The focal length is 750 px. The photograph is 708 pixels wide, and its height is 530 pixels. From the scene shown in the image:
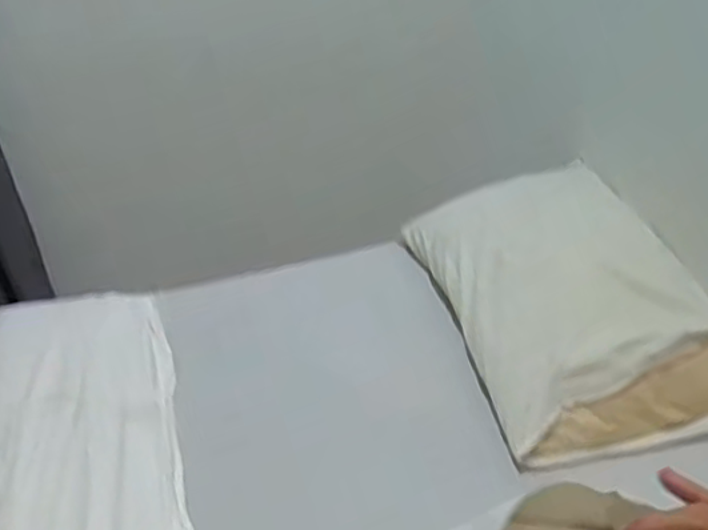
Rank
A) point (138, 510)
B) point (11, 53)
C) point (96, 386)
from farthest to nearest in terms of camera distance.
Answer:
point (11, 53)
point (96, 386)
point (138, 510)

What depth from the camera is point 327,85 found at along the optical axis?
162.0cm

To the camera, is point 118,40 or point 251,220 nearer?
point 118,40

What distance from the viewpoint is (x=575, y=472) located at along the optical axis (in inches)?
40.99

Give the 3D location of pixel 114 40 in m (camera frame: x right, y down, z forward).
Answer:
(-0.516, -0.483, 1.606)

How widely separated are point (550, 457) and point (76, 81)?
4.117 ft

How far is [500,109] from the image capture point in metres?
1.471

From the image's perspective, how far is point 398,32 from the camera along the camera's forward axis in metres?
1.514

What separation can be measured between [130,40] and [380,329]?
82.4 cm

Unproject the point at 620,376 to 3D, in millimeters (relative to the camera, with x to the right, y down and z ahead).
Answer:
(380, 159, 1066)

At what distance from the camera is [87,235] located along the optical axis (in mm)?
1788

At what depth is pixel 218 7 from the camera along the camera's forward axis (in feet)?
5.173

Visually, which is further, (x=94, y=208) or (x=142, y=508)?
(x=94, y=208)

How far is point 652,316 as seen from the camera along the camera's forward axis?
45.91 inches

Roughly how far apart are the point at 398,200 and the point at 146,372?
689mm

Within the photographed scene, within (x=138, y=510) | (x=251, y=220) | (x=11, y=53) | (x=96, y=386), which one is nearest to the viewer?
(x=138, y=510)

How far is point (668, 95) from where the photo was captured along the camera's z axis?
1.167 metres

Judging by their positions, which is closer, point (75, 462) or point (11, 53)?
point (75, 462)

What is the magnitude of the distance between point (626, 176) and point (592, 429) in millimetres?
500

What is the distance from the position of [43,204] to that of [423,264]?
3.014 feet

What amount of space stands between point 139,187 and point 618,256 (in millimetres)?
1094

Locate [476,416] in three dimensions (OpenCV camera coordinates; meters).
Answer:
(0.232, 0.286, 1.411)

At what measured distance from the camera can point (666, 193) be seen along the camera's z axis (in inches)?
49.28
